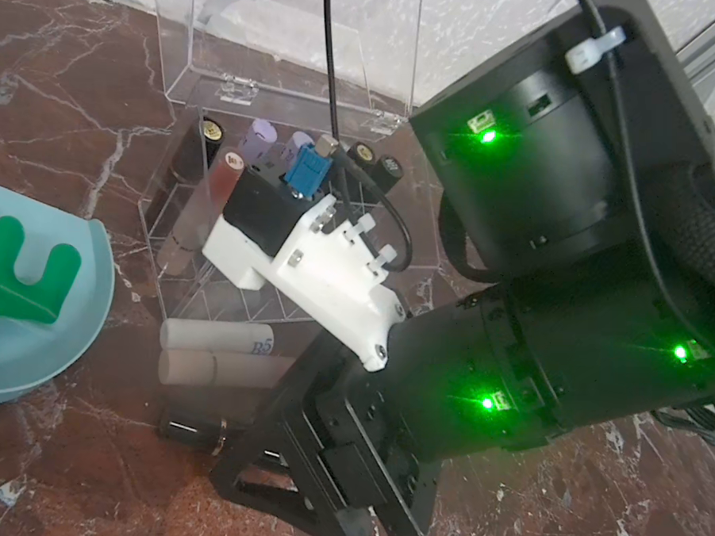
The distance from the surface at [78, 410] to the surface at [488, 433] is 18.9 centimetres.
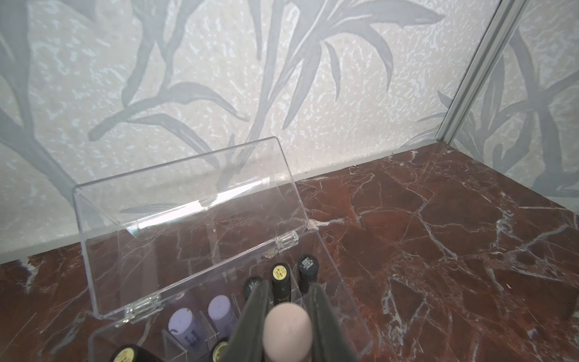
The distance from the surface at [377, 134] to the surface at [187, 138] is 41.4 centimetres.
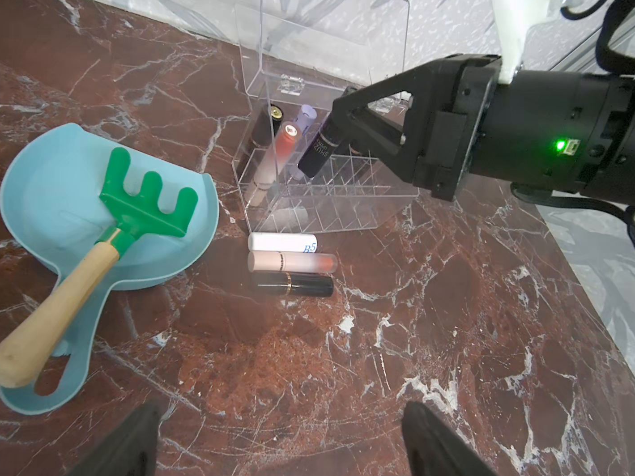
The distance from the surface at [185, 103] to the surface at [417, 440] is 34.8 centimetres.
